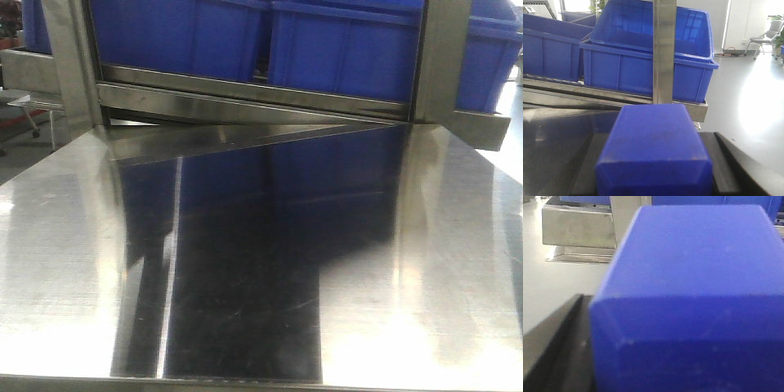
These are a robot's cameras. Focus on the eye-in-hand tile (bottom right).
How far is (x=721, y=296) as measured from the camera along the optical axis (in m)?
0.073

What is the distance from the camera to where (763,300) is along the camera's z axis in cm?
7.2

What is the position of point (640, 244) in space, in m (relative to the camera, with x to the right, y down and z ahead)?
(-0.003, -0.012, 0.098)

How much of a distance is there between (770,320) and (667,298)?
19 millimetres

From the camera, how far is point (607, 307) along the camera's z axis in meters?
0.075

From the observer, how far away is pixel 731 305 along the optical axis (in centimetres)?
7.3

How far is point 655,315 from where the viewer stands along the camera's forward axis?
0.075 m

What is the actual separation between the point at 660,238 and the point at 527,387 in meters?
0.045

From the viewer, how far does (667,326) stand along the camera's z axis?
7.5 cm

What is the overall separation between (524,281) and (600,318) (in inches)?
105.40

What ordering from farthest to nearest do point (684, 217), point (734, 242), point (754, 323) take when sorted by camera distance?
point (684, 217) → point (734, 242) → point (754, 323)

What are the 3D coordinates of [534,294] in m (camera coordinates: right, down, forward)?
(-0.692, -0.004, 2.489)

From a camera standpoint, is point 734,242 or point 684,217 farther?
point 684,217

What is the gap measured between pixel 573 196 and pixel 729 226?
2.111 feet

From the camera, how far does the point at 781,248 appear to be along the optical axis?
90mm

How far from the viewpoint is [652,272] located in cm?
8.5

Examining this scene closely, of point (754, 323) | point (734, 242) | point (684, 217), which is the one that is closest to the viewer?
point (754, 323)

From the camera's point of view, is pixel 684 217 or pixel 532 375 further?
pixel 684 217

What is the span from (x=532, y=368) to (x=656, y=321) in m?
0.025

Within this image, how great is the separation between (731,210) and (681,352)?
58mm

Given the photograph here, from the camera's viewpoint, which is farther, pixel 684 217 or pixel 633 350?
pixel 684 217

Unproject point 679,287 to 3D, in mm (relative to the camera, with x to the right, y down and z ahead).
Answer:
(5, -1, 77)

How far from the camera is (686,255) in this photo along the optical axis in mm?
92
